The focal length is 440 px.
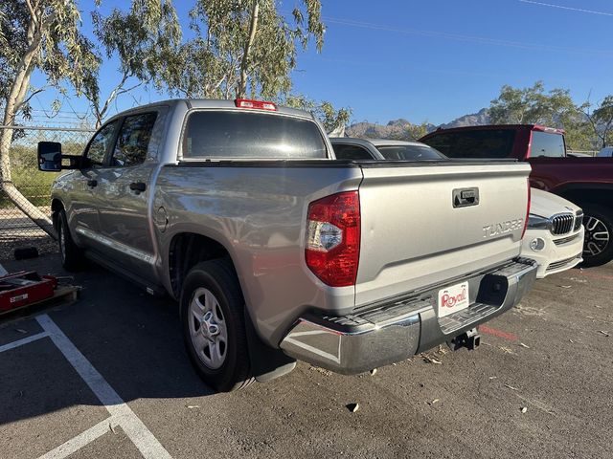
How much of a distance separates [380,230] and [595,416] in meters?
1.87

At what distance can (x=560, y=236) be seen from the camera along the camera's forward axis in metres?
4.75

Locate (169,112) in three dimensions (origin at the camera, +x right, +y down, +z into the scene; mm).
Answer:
(-1071, -915, 3432)

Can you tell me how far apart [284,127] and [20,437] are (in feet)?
9.71

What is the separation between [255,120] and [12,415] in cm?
271

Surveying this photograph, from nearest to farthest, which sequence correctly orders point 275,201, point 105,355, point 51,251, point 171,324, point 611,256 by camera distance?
1. point 275,201
2. point 105,355
3. point 171,324
4. point 611,256
5. point 51,251

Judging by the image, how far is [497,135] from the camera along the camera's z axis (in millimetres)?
6832

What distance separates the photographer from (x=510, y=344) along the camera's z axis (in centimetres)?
364

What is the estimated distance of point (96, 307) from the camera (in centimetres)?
440

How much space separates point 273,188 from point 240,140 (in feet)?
5.16

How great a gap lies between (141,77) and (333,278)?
17.6m

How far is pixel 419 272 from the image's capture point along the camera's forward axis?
2.38 meters

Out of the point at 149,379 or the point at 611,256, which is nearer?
the point at 149,379

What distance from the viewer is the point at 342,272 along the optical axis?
204 cm

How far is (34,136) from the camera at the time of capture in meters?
9.94

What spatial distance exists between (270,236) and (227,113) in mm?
1806

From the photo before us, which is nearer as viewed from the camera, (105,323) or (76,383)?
(76,383)

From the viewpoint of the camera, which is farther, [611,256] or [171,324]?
[611,256]

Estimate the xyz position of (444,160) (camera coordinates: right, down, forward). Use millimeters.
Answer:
(836, -420, 2660)

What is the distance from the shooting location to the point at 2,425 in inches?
98.7

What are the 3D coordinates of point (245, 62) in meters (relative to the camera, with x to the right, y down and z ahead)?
(-1.73, -4.76, 12.54)

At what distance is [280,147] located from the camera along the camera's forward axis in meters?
3.93

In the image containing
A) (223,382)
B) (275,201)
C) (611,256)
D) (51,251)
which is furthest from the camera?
(51,251)
